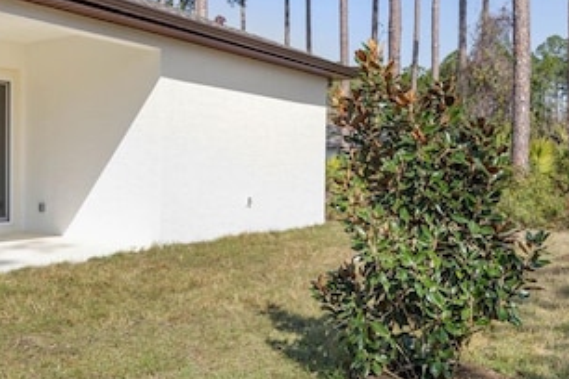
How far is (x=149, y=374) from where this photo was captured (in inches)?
139

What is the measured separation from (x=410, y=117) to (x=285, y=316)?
2.28 meters

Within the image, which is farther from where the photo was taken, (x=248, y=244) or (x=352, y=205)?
(x=248, y=244)

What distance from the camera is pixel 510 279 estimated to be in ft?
10.7

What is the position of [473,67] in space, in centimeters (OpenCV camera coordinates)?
(628, -407, 2076)

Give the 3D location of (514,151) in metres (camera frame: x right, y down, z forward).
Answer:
(4.57, -0.76, 12.47)

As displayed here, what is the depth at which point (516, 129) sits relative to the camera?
40.6 ft

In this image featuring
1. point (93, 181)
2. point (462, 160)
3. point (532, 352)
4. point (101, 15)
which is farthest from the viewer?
point (93, 181)

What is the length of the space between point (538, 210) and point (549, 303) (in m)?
6.57

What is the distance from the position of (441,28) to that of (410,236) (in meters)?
20.3

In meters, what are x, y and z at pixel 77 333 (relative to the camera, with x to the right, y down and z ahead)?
(-1.48, 1.03, 4.26)

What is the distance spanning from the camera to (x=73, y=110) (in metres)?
8.43

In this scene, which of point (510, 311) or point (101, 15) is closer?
point (510, 311)

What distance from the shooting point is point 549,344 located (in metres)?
4.41

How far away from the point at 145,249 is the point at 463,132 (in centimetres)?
528

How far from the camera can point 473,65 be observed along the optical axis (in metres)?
21.0

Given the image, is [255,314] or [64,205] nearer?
[255,314]

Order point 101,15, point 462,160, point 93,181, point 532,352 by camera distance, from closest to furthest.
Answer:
point 462,160 < point 532,352 < point 101,15 < point 93,181

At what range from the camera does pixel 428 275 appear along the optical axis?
310 cm

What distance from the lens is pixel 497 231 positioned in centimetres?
325

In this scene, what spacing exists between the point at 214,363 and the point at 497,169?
6.62ft

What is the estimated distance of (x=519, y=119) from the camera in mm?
12337

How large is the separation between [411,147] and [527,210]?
30.3ft
